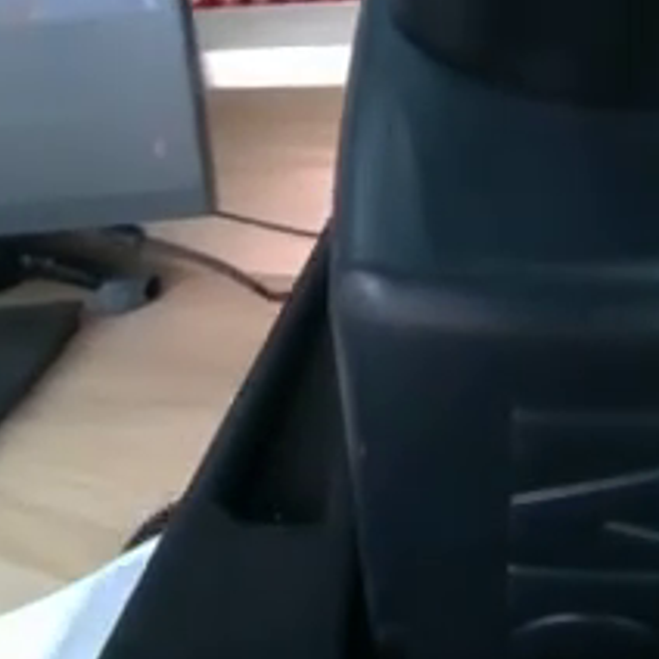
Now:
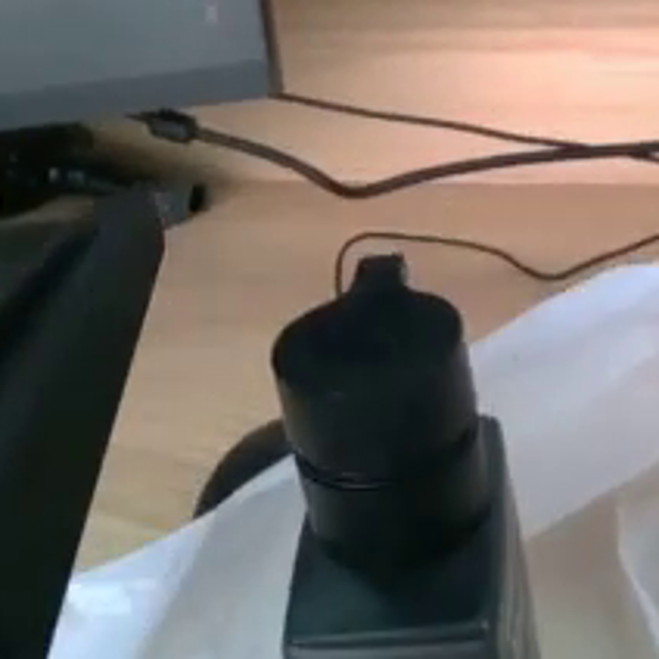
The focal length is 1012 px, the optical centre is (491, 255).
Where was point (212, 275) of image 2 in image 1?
[165, 358]
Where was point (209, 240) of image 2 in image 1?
[163, 326]
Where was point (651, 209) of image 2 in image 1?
hidden
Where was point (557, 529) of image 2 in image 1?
hidden
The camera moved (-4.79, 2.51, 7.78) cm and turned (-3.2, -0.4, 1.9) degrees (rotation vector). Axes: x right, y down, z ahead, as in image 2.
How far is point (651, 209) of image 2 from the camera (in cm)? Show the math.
Match in image 1: hidden, so can't triangulate
Depth ≈ 50.2 cm
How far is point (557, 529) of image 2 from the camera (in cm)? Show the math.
Match in image 1: hidden, so can't triangulate
Depth ≈ 28.6 cm
